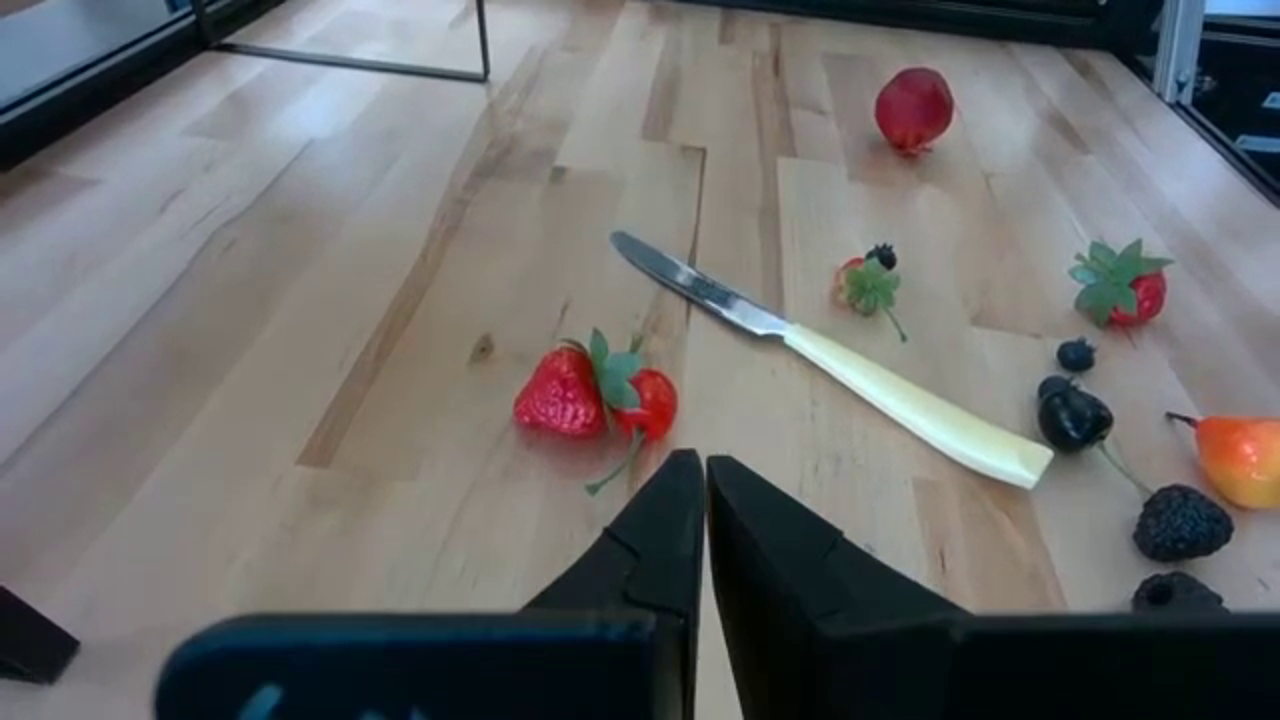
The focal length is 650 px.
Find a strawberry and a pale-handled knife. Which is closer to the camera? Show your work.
Strawberry: pixel (1123, 277), depth ≈ 29.8 cm
Pale-handled knife: pixel (997, 453), depth ≈ 23.4 cm
Compare the depths: 23.4 < 29.8
Closer to the camera: pale-handled knife
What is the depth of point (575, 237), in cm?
32.8
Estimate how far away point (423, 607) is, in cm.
19.2
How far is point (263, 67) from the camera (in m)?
0.44
